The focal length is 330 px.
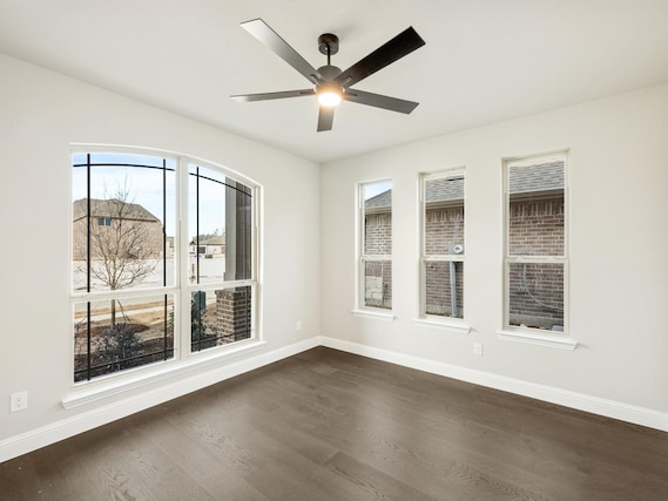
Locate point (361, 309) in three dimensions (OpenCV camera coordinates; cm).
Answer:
(38, 81, 458)

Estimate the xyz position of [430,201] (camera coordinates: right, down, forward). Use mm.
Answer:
(1167, -594, 3993)

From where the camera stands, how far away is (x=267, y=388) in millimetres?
3440

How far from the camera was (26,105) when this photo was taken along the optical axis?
2465mm

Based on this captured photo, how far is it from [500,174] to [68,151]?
150 inches

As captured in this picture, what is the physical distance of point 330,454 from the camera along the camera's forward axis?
7.70 ft

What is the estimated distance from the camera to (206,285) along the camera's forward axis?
366 cm

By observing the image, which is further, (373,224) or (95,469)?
(373,224)

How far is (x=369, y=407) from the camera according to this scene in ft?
9.90

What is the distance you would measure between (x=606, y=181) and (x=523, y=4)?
1.82 m

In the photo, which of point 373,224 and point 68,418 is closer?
point 68,418

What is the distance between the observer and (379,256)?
14.5ft

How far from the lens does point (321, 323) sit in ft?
16.3

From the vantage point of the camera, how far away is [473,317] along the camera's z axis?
3.52m

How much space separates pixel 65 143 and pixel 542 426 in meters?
4.37

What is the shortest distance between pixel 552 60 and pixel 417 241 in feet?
7.08

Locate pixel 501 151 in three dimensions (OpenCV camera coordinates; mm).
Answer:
(1710, -1001, 3335)

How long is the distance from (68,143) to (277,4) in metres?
2.01

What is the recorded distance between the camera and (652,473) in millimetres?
2062

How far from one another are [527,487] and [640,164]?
259 cm

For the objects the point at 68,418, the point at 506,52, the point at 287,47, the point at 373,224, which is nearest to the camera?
the point at 287,47

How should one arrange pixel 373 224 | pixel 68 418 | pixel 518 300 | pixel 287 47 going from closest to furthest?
pixel 287 47 < pixel 68 418 < pixel 518 300 < pixel 373 224

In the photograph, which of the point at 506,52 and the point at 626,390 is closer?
the point at 506,52
